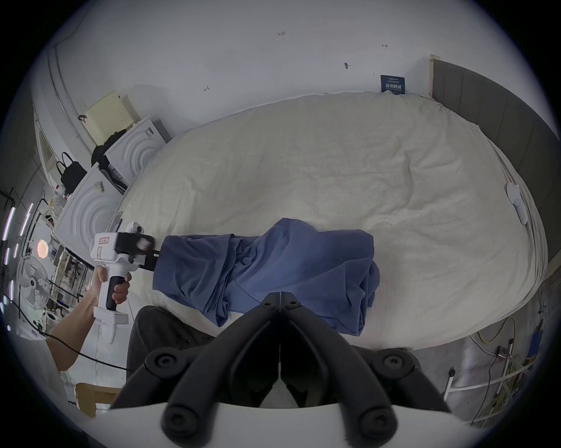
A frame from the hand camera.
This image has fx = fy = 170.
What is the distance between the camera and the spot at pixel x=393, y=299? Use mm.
Somewhere near 186 mm.

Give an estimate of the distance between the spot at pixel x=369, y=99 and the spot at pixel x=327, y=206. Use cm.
I get 72.6 cm.

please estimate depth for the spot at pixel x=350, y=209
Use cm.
The camera is 28.5 cm from the spot at pixel x=350, y=209.

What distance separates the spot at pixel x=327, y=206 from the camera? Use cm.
Roughly 30.2 cm from the viewpoint.

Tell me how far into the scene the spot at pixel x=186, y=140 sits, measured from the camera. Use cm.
The spot at pixel x=186, y=140 sits about 87.2 cm away.

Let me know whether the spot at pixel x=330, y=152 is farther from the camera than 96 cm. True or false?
false

